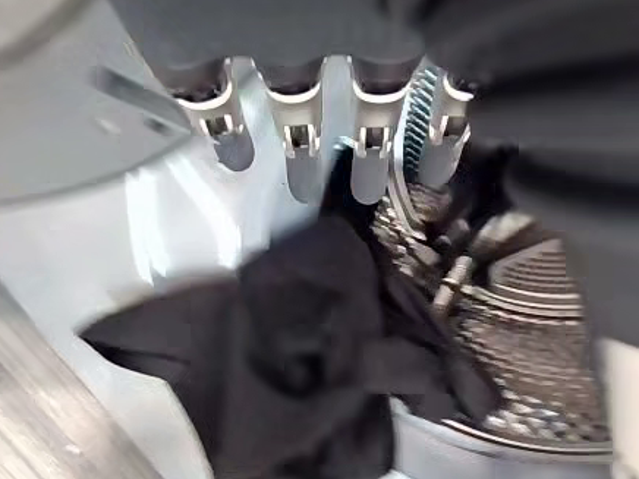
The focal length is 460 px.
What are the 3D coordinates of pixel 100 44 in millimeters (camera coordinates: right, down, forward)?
(-71, -63, 159)

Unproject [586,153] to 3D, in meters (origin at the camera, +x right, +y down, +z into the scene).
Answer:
(0.034, -0.011, 0.058)

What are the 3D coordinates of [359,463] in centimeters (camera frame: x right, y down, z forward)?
(2.3, 13.1, 25.5)

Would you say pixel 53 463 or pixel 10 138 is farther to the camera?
pixel 53 463

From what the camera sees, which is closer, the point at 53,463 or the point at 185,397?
the point at 185,397

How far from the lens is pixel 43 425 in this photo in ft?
1.238

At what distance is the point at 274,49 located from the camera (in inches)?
3.00

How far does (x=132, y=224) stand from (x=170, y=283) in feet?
0.124

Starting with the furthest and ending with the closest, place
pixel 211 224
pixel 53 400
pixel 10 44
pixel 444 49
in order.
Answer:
pixel 53 400 > pixel 211 224 > pixel 10 44 > pixel 444 49

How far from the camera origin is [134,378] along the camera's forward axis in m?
0.300

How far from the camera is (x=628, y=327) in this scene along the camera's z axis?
6.8 centimetres

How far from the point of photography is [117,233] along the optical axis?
253 mm

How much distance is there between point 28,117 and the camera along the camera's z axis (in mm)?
178

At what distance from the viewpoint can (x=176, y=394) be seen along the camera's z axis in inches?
10.30

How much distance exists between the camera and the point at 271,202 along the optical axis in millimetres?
230

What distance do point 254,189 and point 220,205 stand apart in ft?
0.065

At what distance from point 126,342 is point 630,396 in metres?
0.257

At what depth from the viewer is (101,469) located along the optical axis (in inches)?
14.27

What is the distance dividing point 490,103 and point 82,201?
9.35 inches

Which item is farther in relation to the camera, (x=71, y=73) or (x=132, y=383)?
(x=132, y=383)

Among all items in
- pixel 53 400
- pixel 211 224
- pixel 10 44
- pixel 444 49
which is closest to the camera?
pixel 444 49

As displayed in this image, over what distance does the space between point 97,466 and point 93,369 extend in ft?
0.368

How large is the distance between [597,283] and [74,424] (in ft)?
1.290
